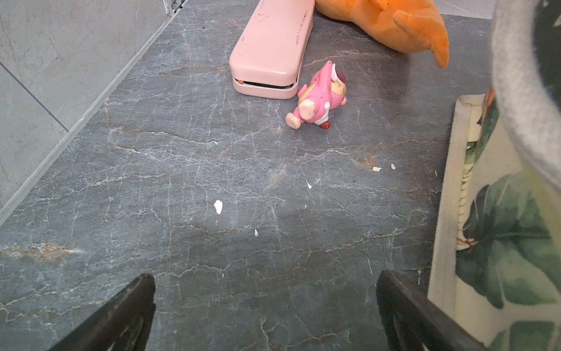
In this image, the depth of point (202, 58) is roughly 261 mm.
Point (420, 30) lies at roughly 200 mm from the camera.
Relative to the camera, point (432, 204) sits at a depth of 175 mm.
